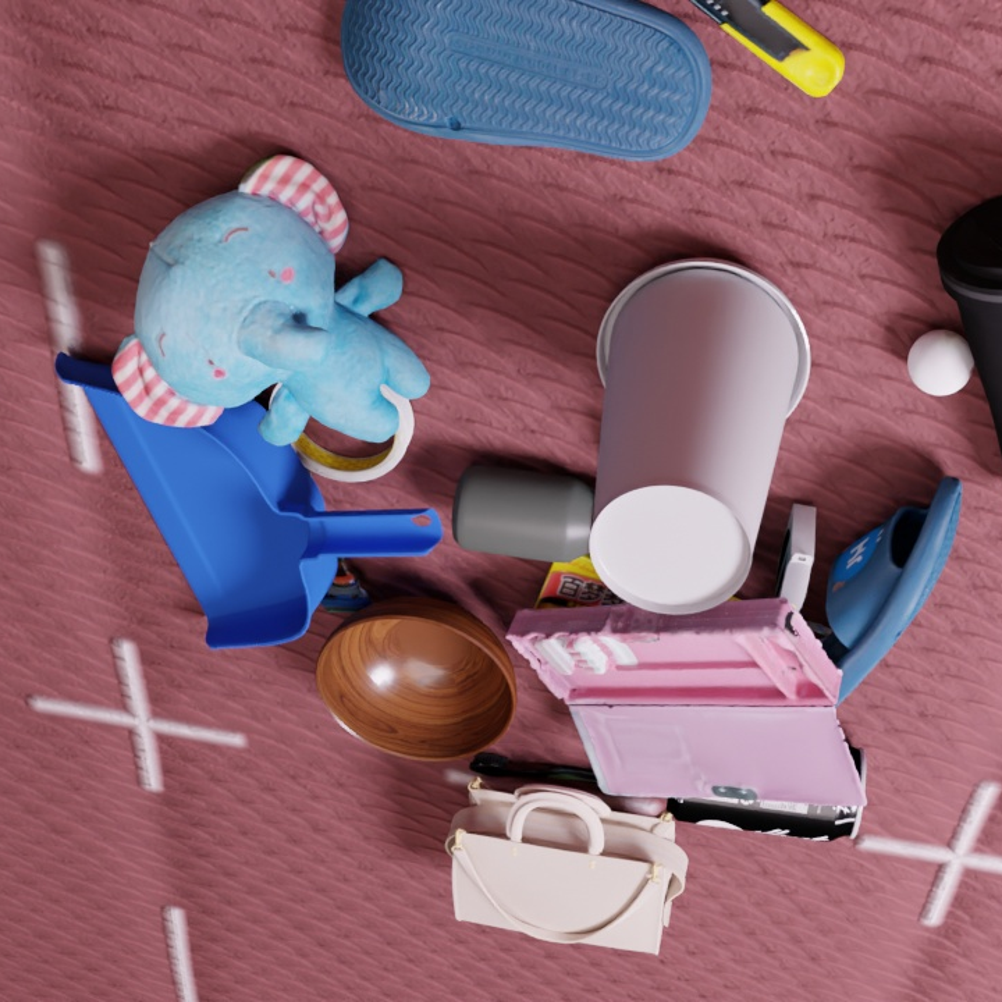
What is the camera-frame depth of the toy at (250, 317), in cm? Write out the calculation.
Opposite edges: (110, 369), (426, 369)
True span parallel to the image plane ≈ 19.0 cm
Apparent span = 426 - 110 = 316 px
Focal length ≈ 1280 px
Depth = focal length × true span / apparent span = 1280 × 19.0 / 316 = 77.0 cm
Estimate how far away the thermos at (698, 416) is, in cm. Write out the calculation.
Opposite edges: (707, 259), (691, 613)
True span parallel to the image plane ≈ 20.1 cm
Apparent span = √((707 - 691)² + (613 - 259)²) = 354 px
Depth = focal length × true span / apparent span = 1280 × 20.1 / 354 = 72.7 cm
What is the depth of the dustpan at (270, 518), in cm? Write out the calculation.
Opposite edges: (71, 355), (237, 648)
True span parallel to the image plane ≈ 23.0 cm
Apparent span = √((237 - 71)² + (648 - 355)²) = 337 px
Depth = focal length × true span / apparent span = 1280 × 23.0 / 337 = 87.4 cm
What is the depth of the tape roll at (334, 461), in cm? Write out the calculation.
Opposite edges: (303, 466), (411, 403)
True span parallel to the image plane ≈ 8.4 cm
Apparent span = √((411 - 303)² + (466 - 403)²) = 125 px
Depth = focal length × true span / apparent span = 1280 × 8.4 / 125 = 86.0 cm
